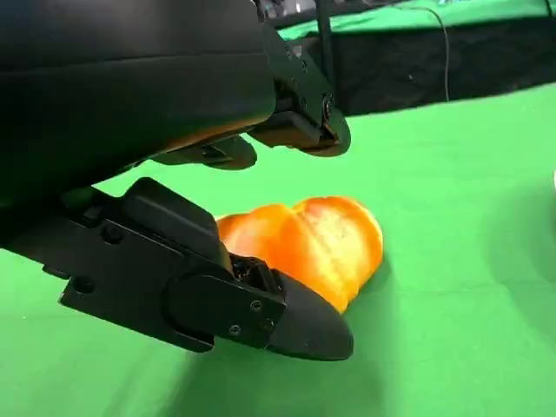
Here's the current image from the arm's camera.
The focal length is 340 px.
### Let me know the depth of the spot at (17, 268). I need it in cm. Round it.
28 centimeters

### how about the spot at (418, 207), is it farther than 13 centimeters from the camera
yep

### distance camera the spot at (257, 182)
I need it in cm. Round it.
33 centimeters

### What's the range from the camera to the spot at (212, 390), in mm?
142 millimeters

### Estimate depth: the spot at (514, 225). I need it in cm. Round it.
20 centimeters

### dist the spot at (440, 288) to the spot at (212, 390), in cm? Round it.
11 centimeters

